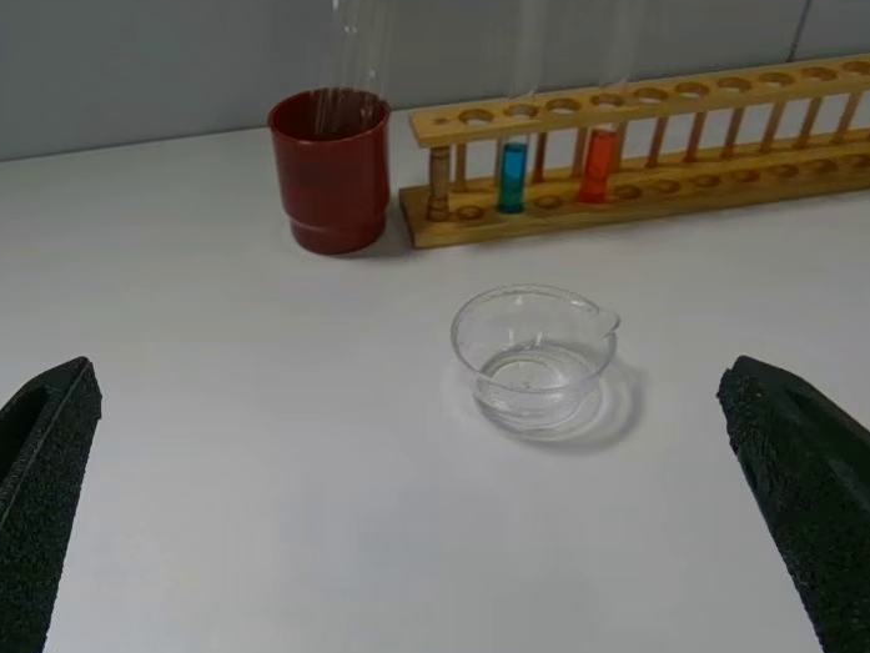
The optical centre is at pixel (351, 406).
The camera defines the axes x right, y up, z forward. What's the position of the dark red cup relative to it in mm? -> (-14, 162, 514)
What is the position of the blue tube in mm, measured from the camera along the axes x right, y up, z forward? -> (110, 160, 550)
